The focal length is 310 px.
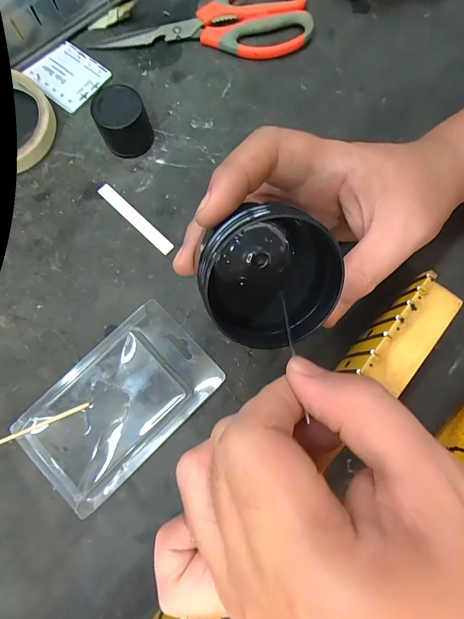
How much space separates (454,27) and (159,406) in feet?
1.401

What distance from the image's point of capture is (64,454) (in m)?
0.219

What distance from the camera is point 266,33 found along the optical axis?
0.951 ft

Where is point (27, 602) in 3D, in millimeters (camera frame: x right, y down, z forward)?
(-135, 193, 206)

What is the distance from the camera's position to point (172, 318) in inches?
9.44

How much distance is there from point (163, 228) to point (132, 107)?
9.4 centimetres

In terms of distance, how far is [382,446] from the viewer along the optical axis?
0.106 metres

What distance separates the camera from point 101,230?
10.09 inches

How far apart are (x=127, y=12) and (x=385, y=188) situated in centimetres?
30.4

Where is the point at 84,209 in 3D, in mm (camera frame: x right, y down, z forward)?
(-123, -84, 260)

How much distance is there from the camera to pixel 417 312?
0.184 m

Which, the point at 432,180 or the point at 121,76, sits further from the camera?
the point at 121,76

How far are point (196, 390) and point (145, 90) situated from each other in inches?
10.62

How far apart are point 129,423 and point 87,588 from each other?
0.110 metres

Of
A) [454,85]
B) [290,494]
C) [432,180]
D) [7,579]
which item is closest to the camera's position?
[290,494]

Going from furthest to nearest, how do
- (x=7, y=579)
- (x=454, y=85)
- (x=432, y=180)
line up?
(x=454, y=85), (x=7, y=579), (x=432, y=180)

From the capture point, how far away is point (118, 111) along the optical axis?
0.241m

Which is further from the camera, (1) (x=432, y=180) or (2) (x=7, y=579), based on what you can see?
(2) (x=7, y=579)

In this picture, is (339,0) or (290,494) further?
(339,0)

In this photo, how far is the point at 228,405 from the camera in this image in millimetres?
231

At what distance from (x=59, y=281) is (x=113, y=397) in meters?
0.105

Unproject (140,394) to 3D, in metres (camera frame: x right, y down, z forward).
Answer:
(-0.064, 0.059, 0.217)

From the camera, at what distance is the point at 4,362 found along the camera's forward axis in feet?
0.776
